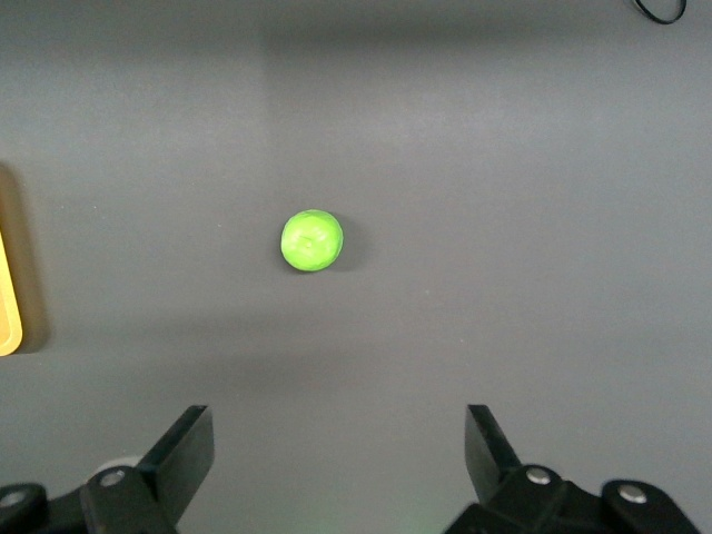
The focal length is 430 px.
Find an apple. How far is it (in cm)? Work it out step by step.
Pixel: (310, 240)
Edge pixels: (280, 240), (343, 240)
Span in pixels = 343 - 280 = 63 px
Actual span ≈ 7.5 cm
Distance from the camera = focal length · actual span / span in pixels = 430 · 7.5 / 63 = 51.2 cm
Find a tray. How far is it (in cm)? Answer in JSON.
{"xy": [8, 302], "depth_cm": 56.4}
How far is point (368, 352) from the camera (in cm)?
60.3
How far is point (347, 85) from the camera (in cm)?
53.6
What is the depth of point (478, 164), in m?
0.555
